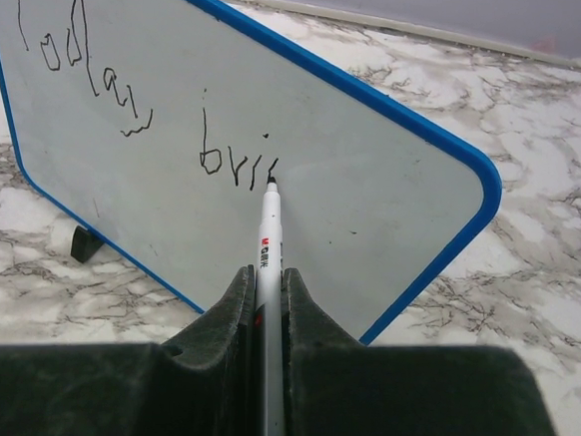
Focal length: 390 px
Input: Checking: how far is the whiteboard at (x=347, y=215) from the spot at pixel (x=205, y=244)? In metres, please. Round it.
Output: 0.11
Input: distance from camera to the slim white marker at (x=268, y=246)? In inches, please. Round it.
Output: 6
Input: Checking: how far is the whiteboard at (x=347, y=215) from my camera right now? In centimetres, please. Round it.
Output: 18
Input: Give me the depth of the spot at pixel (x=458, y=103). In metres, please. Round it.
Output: 0.49
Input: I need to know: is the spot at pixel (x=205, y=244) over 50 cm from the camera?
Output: No
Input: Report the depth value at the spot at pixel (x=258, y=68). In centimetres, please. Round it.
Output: 16
